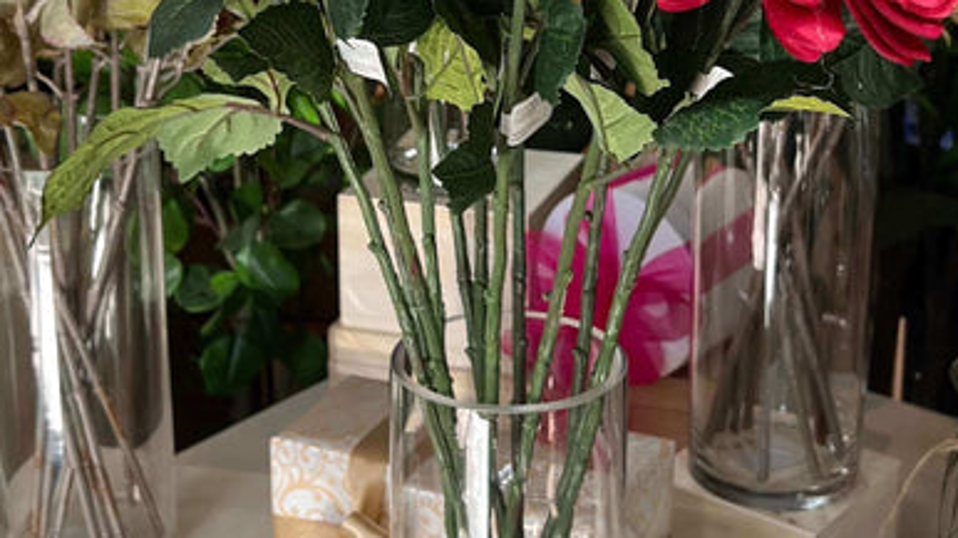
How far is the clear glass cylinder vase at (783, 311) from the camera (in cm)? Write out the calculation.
Endpoints: (798, 111), (780, 510)
Physical size: about 18.8 cm
Size in the image = sqrt((798 - 780)^2 + (510 - 111)^2) = 399 px
Focal length: about 1940 px
Depth = focal length * physical size / size in the image = 1940 * 18.8 / 399 = 91.4 cm
